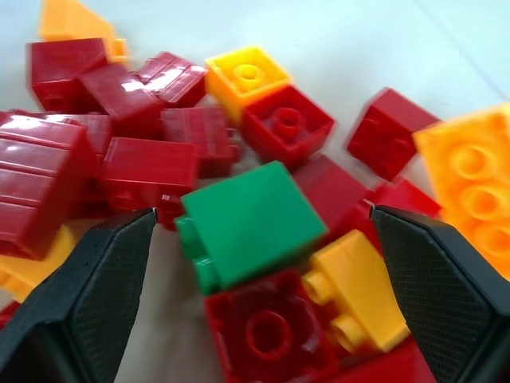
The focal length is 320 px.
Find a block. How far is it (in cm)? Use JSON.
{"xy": [381, 143], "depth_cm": 14.1}
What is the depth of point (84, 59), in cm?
13.3
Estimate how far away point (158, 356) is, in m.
0.103
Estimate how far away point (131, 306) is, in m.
0.081
